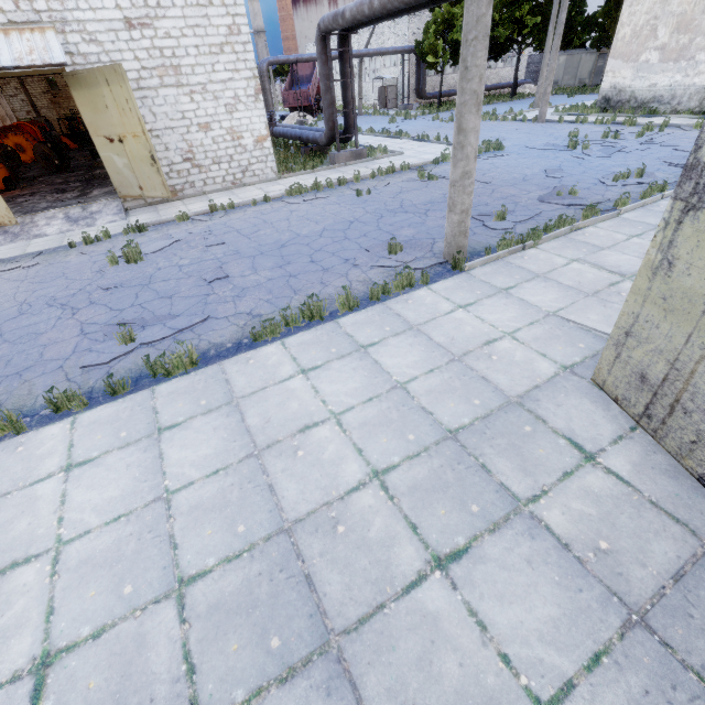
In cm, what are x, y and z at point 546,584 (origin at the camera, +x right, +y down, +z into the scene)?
(155, 185, 281)

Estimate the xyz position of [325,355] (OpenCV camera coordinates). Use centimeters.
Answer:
(-41, 4, 541)

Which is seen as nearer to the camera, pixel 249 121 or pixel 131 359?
pixel 131 359

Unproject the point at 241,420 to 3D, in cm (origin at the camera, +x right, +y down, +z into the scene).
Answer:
(-141, 86, 449)

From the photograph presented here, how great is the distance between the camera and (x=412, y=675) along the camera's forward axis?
2.45 m

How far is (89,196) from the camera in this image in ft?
50.1

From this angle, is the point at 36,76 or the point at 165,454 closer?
the point at 165,454

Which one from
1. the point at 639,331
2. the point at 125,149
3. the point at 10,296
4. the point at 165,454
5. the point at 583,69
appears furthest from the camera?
the point at 583,69

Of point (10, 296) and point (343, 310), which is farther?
point (10, 296)

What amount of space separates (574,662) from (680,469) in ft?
7.26

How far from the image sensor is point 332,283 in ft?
23.9

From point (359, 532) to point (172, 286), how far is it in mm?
6881

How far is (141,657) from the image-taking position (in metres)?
2.67

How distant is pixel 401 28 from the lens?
36.6m

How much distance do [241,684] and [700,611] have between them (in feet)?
11.0

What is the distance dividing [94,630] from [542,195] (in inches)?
506

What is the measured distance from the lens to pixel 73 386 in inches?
210

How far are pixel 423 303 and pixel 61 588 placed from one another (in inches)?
230

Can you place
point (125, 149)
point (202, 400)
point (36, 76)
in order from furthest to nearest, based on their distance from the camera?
point (36, 76) > point (125, 149) > point (202, 400)

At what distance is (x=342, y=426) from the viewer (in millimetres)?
4262

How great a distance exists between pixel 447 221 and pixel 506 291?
75.4 inches

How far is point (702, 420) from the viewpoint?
10.2 ft

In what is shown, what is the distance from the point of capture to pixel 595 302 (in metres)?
5.85
